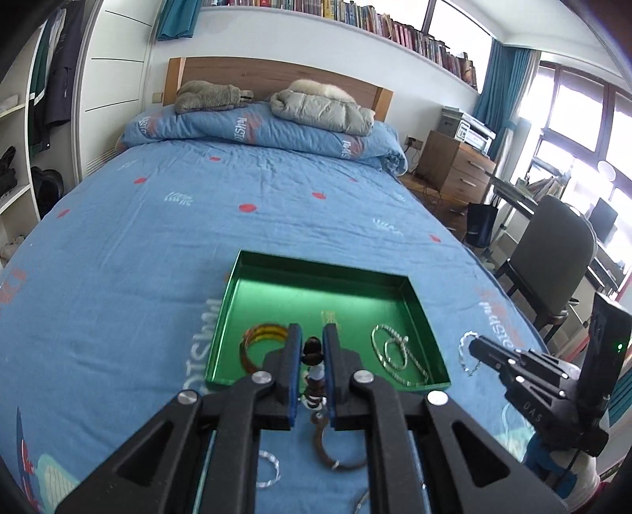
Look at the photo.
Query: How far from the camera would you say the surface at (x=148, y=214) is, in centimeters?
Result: 44.5 cm
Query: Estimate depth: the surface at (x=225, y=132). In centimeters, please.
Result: 98.2 cm
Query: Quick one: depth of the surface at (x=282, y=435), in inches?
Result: 8.2 in
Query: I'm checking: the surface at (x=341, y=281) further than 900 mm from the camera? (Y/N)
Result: N
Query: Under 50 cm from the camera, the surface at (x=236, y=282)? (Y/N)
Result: Y
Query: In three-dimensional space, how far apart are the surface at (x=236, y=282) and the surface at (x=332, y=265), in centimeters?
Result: 15.6 cm
